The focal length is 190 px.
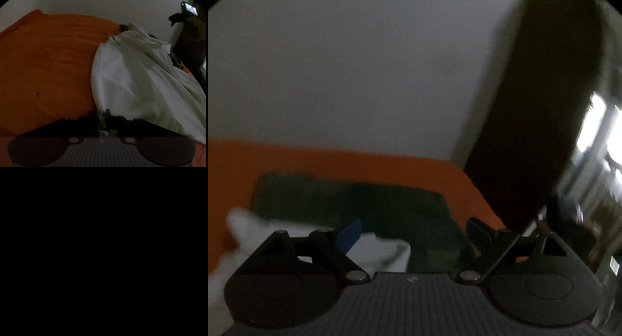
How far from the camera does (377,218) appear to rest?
278 mm

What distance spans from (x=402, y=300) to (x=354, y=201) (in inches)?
10.29

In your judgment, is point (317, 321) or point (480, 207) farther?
point (480, 207)

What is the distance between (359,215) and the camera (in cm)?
27.1

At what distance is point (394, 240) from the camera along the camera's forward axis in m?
0.26

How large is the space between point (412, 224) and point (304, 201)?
17.2 cm

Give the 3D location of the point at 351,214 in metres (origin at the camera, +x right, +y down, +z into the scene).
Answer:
(-0.094, 0.067, 0.266)

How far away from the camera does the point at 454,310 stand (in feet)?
0.13

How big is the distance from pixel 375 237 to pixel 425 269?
81 mm

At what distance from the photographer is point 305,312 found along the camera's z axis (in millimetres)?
33

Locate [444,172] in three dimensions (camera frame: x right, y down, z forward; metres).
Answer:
(0.084, 0.014, 0.548)

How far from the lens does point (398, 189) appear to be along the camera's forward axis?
350 mm

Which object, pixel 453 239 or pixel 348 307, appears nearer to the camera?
pixel 348 307

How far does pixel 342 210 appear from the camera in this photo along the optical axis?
0.27 meters

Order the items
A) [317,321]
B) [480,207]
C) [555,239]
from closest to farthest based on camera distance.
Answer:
[317,321] → [555,239] → [480,207]

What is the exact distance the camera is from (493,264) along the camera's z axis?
0.199 feet

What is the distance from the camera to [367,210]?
11.17 inches

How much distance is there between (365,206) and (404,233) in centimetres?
7.4

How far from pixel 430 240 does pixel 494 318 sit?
0.26m

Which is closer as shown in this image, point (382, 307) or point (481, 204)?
point (382, 307)

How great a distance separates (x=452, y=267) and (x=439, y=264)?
21 millimetres

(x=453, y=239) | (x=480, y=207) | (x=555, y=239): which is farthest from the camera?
(x=480, y=207)

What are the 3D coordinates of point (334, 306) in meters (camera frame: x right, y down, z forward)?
(-0.021, 0.036, 0.037)
